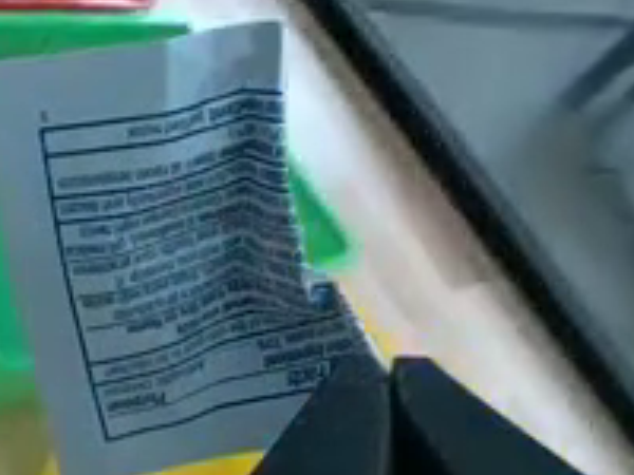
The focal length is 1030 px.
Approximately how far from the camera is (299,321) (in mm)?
120

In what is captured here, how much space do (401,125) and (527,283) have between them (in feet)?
0.352

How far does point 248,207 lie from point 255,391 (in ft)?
0.071

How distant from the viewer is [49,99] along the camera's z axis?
0.364 feet

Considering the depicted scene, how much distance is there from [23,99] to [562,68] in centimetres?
341.0

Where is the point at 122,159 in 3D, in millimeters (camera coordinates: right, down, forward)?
(-21, -9, 113)

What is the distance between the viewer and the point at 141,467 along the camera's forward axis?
0.120 metres

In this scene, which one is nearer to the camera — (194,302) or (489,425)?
(489,425)

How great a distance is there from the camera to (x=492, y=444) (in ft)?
0.272

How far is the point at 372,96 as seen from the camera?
1.818 feet

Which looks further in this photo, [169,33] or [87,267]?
[169,33]

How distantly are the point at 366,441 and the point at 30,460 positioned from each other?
231mm

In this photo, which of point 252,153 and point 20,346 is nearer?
point 252,153

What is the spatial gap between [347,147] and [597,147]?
8.989 ft

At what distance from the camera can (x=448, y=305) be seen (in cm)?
47.4

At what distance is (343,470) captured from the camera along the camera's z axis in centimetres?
7.8

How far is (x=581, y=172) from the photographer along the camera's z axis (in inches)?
115.38

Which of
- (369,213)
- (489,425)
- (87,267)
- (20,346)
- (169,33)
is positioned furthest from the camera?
(369,213)

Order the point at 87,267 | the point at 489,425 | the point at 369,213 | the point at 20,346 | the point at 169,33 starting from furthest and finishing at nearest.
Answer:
the point at 369,213
the point at 169,33
the point at 20,346
the point at 87,267
the point at 489,425

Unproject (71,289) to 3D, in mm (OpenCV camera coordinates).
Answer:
(-27, 6, 115)

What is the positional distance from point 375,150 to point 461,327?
10.6 centimetres

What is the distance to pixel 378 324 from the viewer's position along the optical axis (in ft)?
1.422

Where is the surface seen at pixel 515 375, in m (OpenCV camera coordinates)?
(0.090, 0.063, 0.471)
